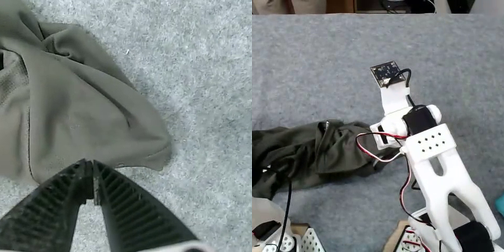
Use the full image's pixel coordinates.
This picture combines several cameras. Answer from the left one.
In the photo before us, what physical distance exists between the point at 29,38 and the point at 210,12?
12.1 centimetres

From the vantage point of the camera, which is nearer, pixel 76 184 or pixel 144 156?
pixel 76 184

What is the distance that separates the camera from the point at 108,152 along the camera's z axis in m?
0.18

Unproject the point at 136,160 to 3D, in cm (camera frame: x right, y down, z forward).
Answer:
(0.7, 2.3, 19.3)

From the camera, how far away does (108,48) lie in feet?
0.66

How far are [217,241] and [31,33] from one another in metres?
0.20

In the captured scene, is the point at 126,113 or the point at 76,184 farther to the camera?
the point at 126,113

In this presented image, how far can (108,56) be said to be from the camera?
0.639ft

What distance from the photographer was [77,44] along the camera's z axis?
7.24 inches

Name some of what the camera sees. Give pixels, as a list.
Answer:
- shirt (54, 113)

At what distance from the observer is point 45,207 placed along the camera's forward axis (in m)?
0.10

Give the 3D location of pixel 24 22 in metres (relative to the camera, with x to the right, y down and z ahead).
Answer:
(-0.067, -0.068, 0.183)

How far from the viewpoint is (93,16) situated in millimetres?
197

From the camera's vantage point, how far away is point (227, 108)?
0.685 feet

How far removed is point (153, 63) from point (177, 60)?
0.054ft

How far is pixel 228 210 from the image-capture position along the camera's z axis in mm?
224

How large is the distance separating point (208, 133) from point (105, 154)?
7.9 cm

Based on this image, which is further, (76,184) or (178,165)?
(178,165)
